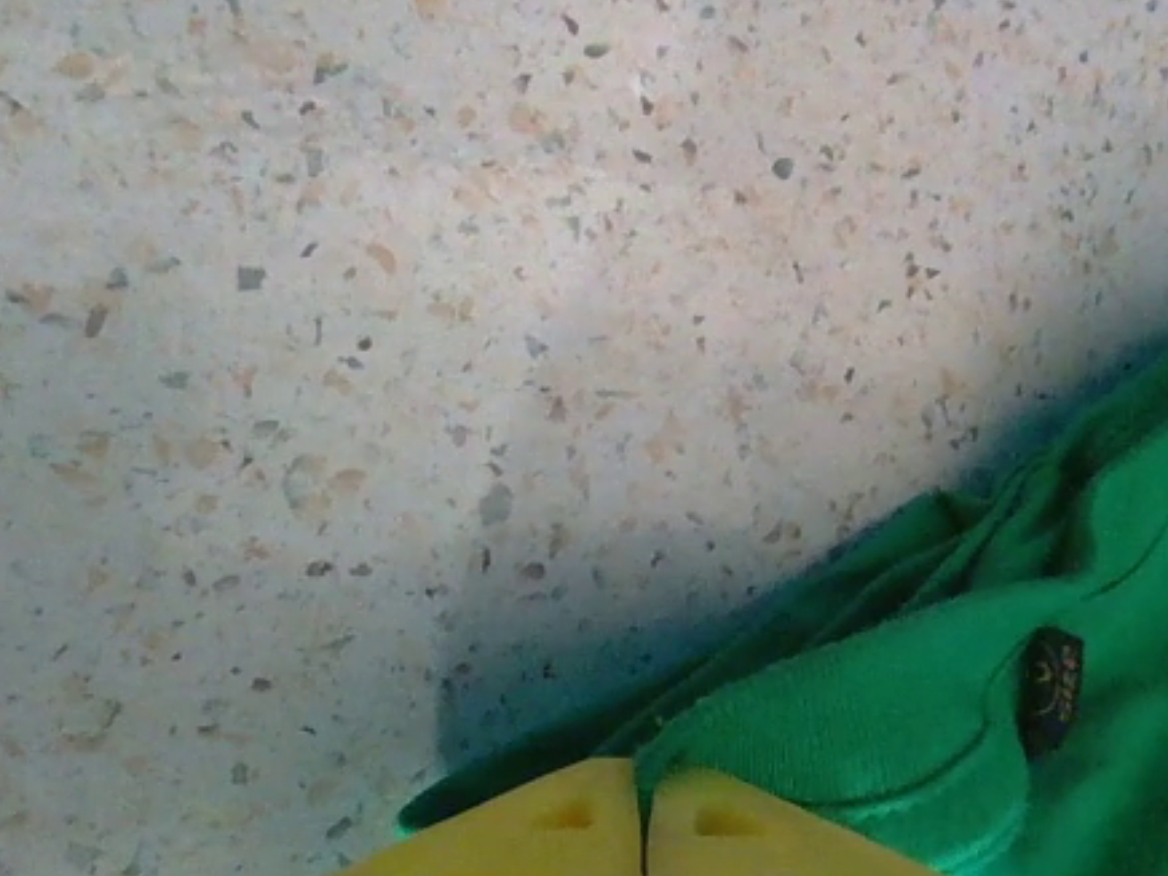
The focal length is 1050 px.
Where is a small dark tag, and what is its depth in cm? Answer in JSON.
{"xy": [1051, 687], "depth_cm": 13.7}
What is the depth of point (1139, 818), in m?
0.149
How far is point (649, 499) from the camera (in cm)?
13.9
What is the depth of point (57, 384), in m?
0.105
